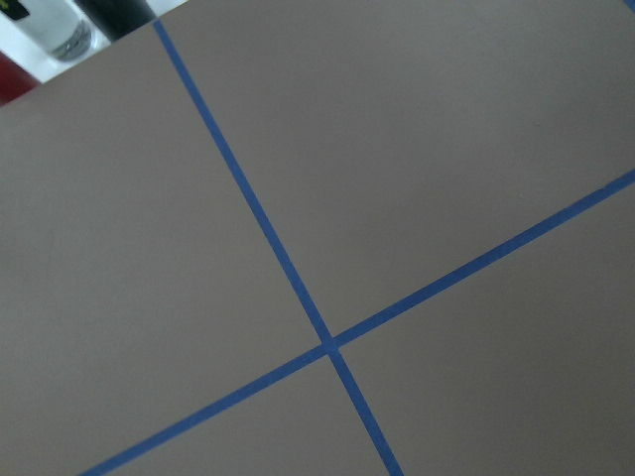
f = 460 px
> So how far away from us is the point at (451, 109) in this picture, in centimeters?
42.3 centimeters.
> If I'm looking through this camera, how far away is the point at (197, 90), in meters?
0.466 meters.
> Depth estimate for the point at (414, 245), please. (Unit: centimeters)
39.9 centimeters.
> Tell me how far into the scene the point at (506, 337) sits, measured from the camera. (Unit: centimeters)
37.0 centimeters.
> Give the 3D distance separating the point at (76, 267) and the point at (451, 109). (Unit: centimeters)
38.1 centimeters.
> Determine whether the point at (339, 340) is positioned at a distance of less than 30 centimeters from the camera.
No.
